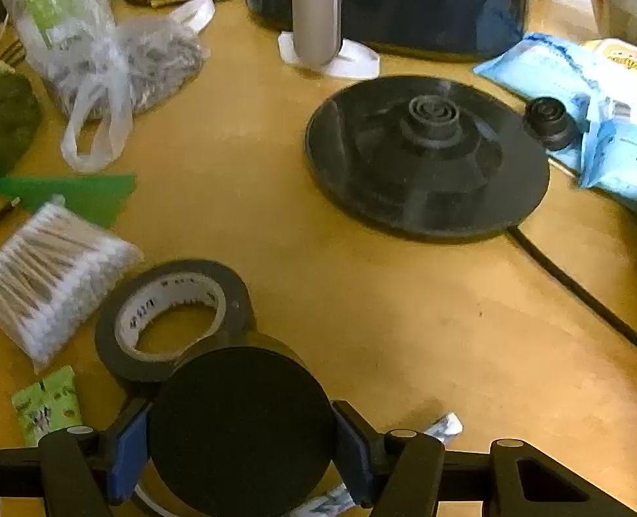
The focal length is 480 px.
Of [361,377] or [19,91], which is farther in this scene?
[19,91]

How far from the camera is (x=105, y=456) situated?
0.083 metres

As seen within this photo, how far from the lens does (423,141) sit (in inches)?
10.68

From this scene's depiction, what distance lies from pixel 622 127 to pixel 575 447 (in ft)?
0.639

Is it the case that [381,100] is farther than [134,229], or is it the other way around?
[381,100]

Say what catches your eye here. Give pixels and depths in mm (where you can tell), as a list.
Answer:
- black tape roll (173, 317): 231 mm
- black round lid-like disc (239, 431): 121 mm
- slim foil sachet (345, 497)

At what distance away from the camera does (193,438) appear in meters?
0.116

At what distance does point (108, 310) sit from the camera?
214 millimetres

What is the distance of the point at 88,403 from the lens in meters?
0.206

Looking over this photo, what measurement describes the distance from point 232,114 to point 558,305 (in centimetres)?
24.8

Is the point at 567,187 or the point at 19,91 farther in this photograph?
the point at 19,91

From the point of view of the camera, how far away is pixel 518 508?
6.6 centimetres

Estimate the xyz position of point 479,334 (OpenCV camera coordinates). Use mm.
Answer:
(78, 35, 226)

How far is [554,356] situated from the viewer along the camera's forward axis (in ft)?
0.710

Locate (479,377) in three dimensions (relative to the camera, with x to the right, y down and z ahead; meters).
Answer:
(0.075, 0.053, 0.212)

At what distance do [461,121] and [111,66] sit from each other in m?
0.260

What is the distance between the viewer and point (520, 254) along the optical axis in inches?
9.97

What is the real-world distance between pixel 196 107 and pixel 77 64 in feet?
0.418
